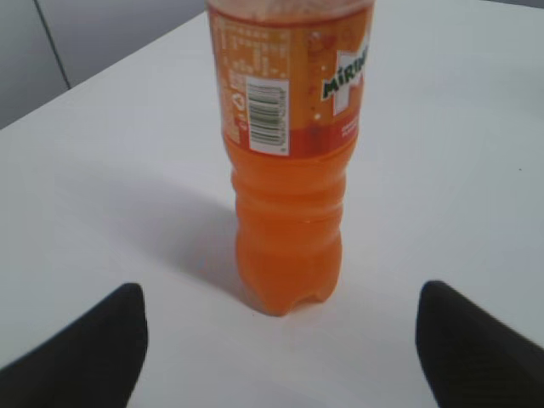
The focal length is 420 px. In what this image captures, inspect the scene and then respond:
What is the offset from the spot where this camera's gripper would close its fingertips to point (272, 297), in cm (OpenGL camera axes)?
(-0.3, -2.2, -10.2)

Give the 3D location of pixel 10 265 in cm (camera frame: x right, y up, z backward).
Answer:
(-16.4, -4.7, -26.4)

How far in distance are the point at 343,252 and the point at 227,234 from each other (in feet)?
0.26

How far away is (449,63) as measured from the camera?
1.467 ft

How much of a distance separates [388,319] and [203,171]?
178 millimetres

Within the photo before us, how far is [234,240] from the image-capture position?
10.92 inches

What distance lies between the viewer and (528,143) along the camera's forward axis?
0.34 metres

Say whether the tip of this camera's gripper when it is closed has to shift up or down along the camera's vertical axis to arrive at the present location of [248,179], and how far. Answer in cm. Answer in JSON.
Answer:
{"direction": "up", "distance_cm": 4.0}

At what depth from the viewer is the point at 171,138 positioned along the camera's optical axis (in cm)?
36.6

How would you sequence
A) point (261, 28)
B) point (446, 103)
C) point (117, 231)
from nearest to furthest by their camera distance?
1. point (261, 28)
2. point (117, 231)
3. point (446, 103)

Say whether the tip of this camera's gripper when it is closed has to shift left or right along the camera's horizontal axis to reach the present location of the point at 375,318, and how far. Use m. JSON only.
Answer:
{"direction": "right", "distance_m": 0.054}

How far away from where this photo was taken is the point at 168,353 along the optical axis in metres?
0.22

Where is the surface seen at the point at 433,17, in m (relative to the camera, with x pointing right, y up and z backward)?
(0.207, 0.221, -0.539)

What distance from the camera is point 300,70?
0.436ft

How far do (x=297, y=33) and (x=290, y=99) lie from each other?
0.02 m

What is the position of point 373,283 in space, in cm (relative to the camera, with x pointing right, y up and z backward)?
(6.0, -5.5, -24.7)

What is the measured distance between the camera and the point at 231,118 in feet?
0.52

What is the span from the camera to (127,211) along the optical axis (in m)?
0.30

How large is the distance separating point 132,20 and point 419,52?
1.233 ft

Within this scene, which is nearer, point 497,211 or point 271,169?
point 271,169

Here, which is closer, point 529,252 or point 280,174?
point 280,174

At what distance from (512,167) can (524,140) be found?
0.136 feet

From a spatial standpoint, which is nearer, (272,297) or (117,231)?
(272,297)

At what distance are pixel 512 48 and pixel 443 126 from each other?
18.8cm

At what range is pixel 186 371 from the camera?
21.1 cm

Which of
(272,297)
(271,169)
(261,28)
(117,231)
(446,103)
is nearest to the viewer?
(261,28)

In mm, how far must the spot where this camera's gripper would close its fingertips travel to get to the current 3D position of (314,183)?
64
